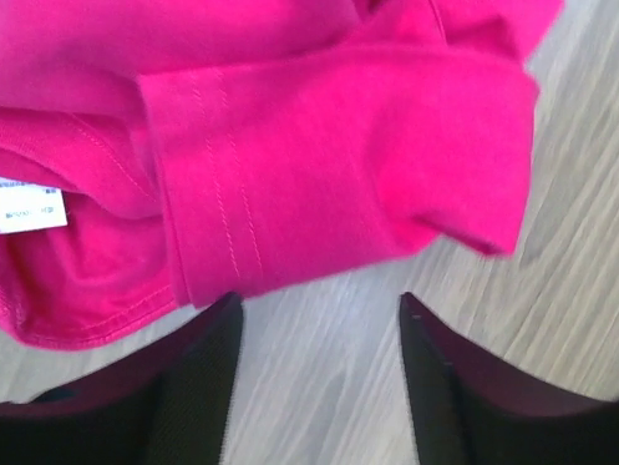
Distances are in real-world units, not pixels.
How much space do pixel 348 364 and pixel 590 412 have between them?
8.79 inches

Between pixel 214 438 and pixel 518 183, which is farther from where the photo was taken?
pixel 518 183

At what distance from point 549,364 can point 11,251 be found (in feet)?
0.890

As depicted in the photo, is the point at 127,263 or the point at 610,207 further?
the point at 610,207

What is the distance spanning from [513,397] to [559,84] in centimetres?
20.6

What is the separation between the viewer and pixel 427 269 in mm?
246

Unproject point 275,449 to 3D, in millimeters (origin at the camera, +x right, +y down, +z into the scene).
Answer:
(-18, 119, 266)

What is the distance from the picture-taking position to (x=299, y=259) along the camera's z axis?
0.165m

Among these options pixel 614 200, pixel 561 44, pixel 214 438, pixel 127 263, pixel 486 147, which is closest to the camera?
pixel 214 438

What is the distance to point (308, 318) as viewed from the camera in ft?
0.812

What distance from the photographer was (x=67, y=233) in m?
0.193

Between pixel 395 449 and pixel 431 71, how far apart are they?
0.687 feet

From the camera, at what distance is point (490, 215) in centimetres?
17.6

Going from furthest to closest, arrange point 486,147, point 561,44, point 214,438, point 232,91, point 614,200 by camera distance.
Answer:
point 614,200 → point 561,44 → point 486,147 → point 232,91 → point 214,438

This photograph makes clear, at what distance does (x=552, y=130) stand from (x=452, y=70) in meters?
0.097

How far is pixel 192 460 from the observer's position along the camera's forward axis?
10.1cm

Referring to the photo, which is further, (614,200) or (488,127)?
(614,200)

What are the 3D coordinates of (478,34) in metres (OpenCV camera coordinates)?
(0.072, -0.083, 0.202)

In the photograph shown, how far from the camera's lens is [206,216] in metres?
0.159

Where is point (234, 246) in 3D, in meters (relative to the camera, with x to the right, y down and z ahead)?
(-0.024, 0.005, 0.162)

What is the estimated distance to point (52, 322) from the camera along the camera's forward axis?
0.194 meters

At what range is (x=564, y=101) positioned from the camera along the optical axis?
0.230 m

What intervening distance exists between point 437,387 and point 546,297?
19.4 centimetres
